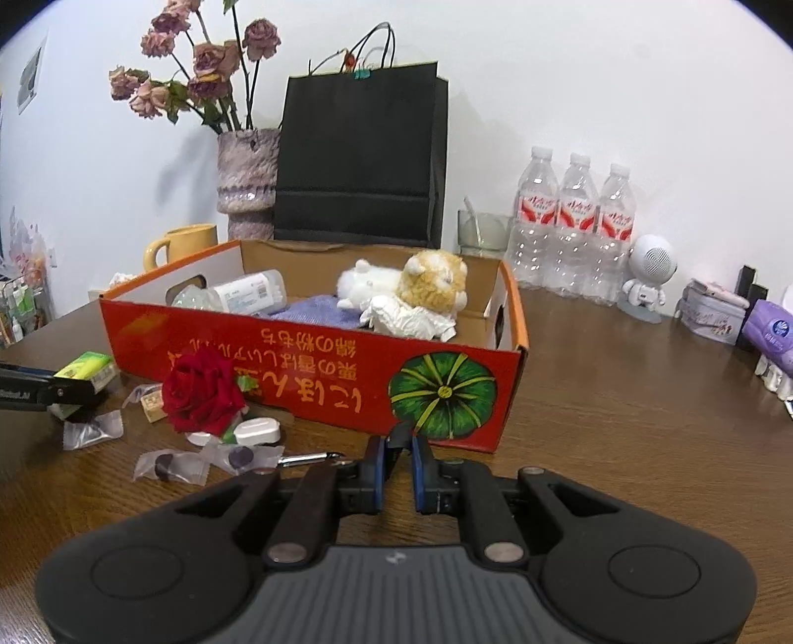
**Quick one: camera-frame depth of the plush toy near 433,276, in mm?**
293

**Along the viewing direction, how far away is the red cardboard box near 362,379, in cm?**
20.7

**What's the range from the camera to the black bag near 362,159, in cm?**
47.1

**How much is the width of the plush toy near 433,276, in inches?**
2.2

